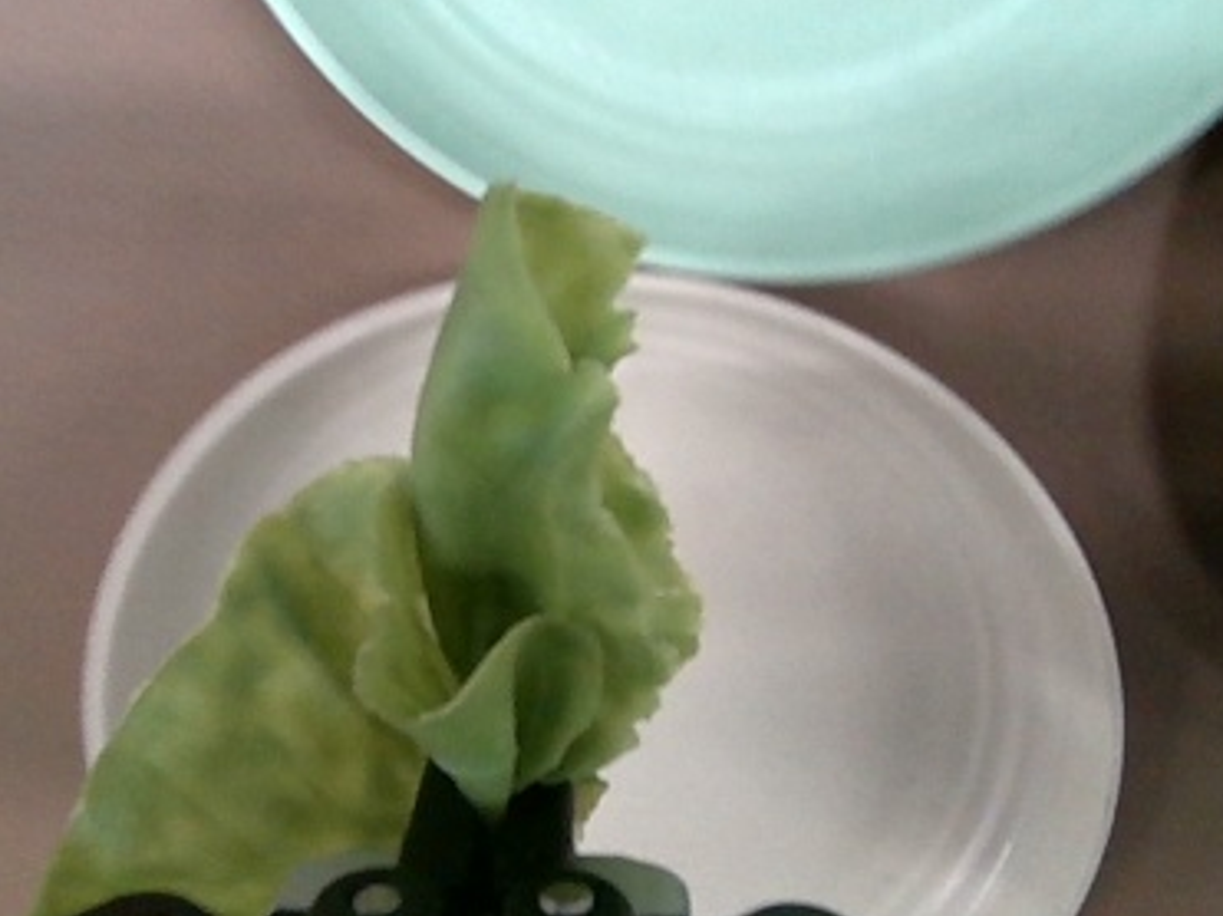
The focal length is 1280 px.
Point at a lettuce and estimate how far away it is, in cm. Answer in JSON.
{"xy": [476, 601], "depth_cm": 13.8}
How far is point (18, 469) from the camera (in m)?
0.259
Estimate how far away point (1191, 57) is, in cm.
20.3
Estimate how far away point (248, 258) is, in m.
0.244
